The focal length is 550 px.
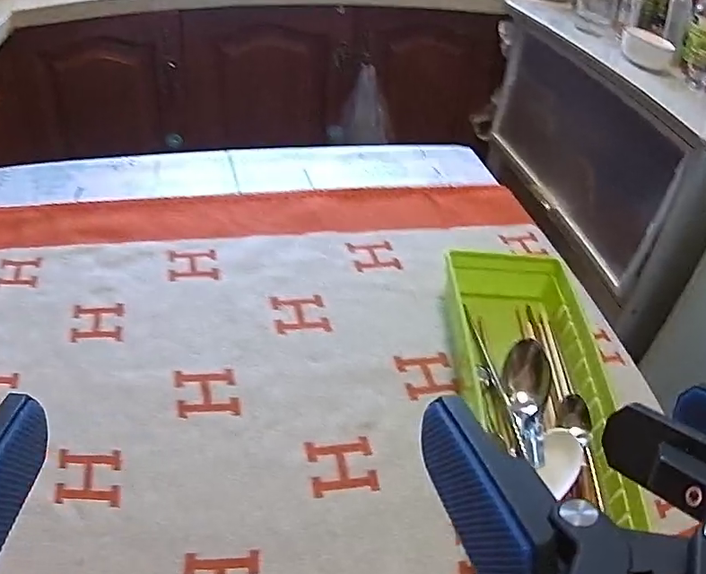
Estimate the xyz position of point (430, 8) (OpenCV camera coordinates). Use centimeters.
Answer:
(19.1, -59.3, 108.8)

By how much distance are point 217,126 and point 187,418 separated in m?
0.90

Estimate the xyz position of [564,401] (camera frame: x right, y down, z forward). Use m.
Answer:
(0.168, 0.090, 0.404)

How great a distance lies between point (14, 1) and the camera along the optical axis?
88.3cm

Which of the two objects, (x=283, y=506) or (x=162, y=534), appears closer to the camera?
(x=162, y=534)

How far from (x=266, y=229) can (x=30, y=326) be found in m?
0.25

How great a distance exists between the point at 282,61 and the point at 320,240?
693 millimetres

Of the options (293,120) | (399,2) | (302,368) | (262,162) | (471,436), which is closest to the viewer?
(471,436)

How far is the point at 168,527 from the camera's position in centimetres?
32.0

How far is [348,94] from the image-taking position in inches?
46.32

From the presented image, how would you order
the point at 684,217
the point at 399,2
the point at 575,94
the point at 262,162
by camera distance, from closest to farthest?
the point at 262,162 < the point at 684,217 < the point at 575,94 < the point at 399,2

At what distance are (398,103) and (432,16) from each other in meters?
0.22

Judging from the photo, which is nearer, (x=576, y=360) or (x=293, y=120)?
(x=576, y=360)

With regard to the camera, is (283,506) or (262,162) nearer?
(283,506)

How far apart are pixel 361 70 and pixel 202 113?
0.36 metres

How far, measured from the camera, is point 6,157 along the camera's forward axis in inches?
34.64

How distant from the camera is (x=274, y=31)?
1038 millimetres

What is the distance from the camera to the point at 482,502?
0.09 meters

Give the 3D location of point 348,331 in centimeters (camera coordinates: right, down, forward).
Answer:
(-0.3, 3.8, 47.1)

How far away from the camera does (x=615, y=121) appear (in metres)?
0.87

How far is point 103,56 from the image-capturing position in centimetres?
96.3

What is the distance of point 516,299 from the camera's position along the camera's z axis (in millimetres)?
523

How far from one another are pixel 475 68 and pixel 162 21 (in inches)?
28.16
